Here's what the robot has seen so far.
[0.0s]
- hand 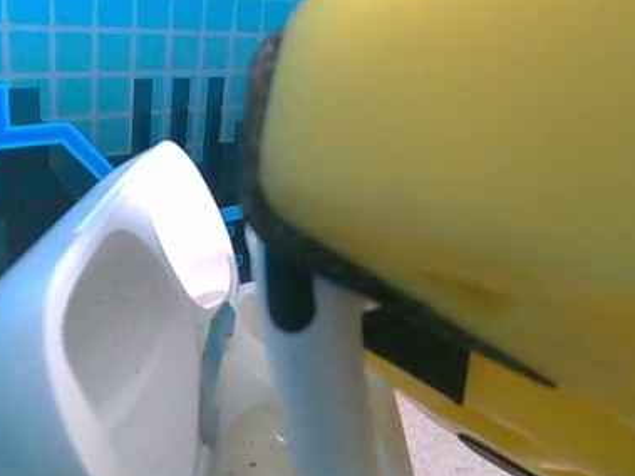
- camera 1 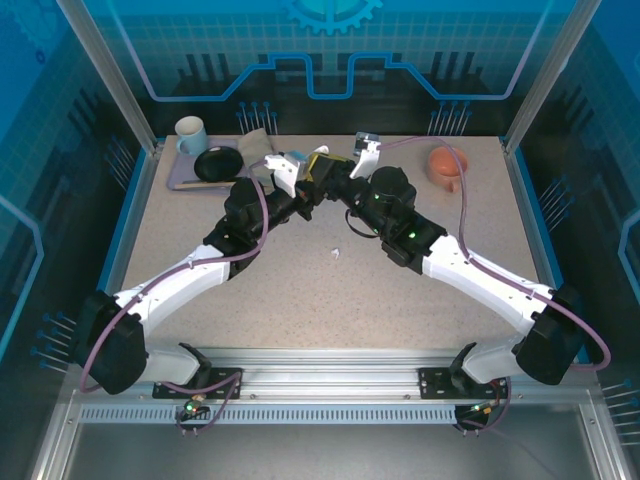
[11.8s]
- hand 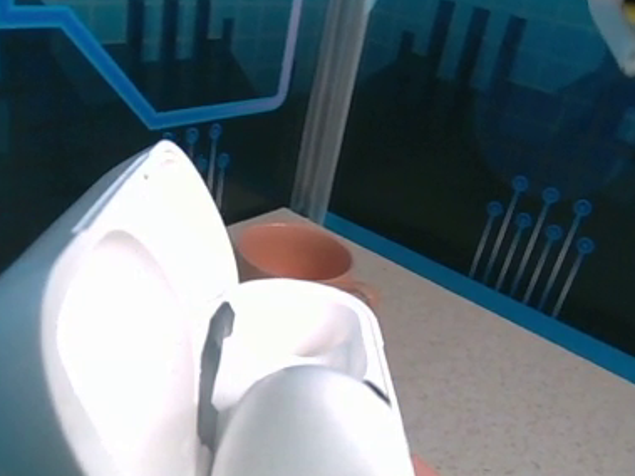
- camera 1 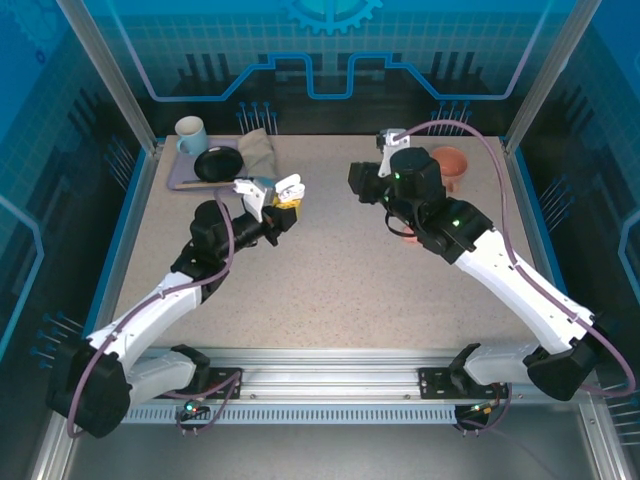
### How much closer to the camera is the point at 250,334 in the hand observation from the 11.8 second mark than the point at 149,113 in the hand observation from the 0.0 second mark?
51.1 cm

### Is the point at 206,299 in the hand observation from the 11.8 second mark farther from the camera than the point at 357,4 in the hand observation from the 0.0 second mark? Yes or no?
yes

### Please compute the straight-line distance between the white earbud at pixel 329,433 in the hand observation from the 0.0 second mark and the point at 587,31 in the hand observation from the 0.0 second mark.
3.2 cm

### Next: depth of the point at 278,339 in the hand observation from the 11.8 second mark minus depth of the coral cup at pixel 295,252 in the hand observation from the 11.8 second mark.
-58.9 cm

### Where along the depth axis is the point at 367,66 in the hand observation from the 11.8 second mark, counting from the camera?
85.7 cm

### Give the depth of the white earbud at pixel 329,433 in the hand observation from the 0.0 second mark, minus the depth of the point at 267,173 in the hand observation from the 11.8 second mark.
-82.3 cm

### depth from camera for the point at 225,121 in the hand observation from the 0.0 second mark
66.7 cm

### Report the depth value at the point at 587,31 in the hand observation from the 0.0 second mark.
3.0 cm

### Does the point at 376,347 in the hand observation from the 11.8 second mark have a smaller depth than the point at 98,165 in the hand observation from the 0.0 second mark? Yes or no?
yes

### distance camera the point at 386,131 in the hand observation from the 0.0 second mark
3.4 cm

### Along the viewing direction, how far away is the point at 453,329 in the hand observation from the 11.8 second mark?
70.4 cm

